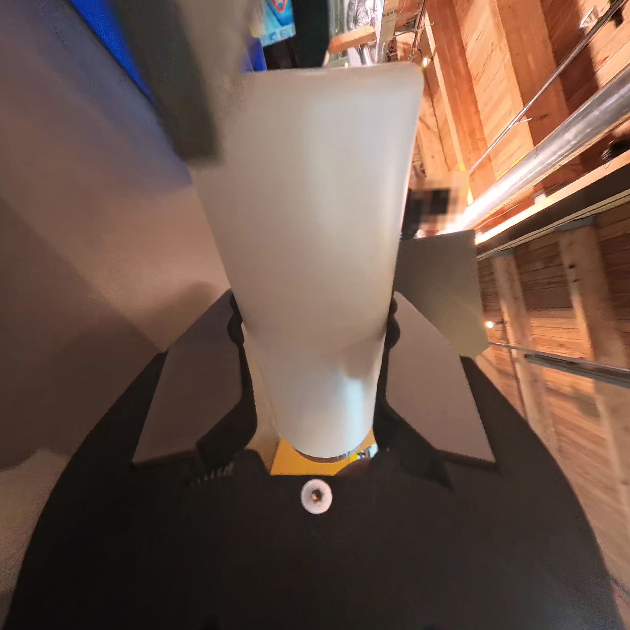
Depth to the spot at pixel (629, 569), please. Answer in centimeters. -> Its depth is about 304.4 centimeters.
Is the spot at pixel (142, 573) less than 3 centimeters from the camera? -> no
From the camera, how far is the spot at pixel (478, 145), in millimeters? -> 3869 millimeters or so.
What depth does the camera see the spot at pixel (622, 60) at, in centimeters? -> The camera is 209.2 centimeters from the spot at pixel (622, 60).
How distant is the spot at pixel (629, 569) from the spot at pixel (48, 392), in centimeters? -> About 556.4 centimeters, straight-line.
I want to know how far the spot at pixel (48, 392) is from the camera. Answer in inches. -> Depth: 4.5 inches.
